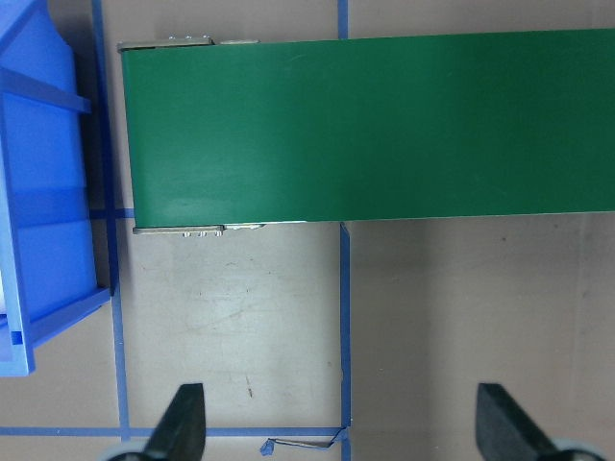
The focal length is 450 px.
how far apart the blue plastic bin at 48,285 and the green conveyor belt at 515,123 approximately 41.4 centimeters
